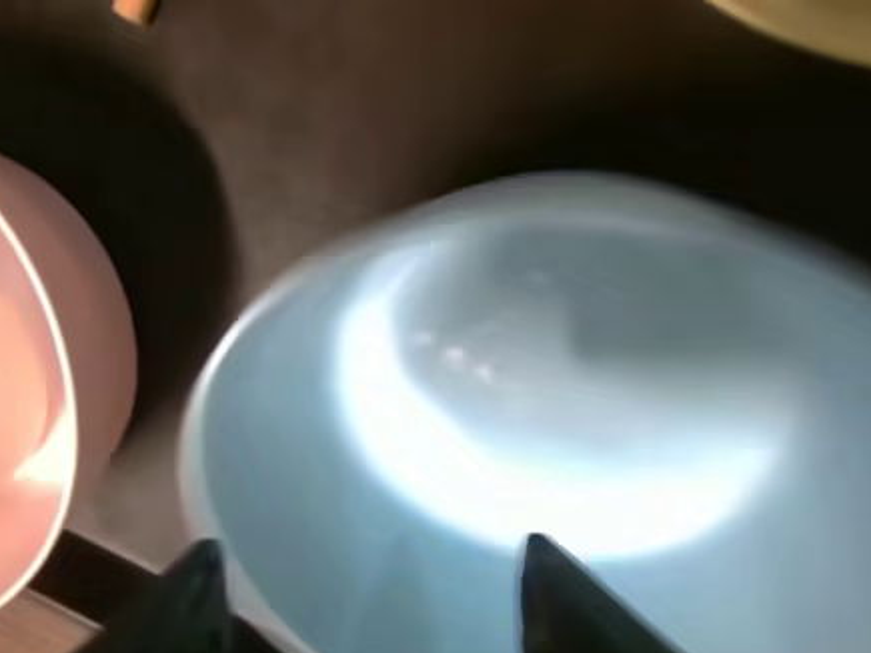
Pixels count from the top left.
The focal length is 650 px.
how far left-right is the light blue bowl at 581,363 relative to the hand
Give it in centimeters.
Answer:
right 4.9
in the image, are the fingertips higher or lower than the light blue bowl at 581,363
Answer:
lower
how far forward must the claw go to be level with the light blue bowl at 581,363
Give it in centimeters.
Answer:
5.9
